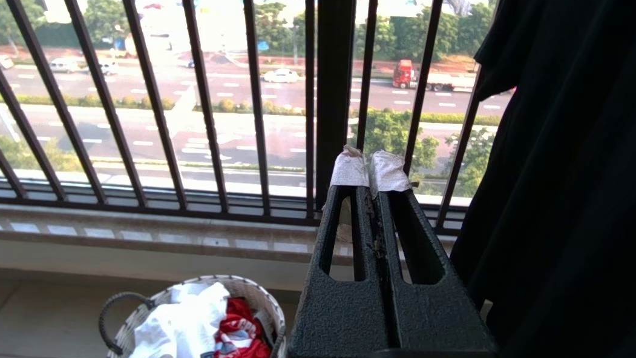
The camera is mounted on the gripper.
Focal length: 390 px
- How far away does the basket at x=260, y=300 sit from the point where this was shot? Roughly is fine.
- Roughly 68 centimetres.
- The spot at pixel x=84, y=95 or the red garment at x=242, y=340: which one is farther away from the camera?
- The spot at pixel x=84, y=95 is further away.
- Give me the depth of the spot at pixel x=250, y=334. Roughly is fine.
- Maybe 62 centimetres.
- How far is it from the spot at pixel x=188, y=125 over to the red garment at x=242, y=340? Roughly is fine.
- Best guess: 67 centimetres.
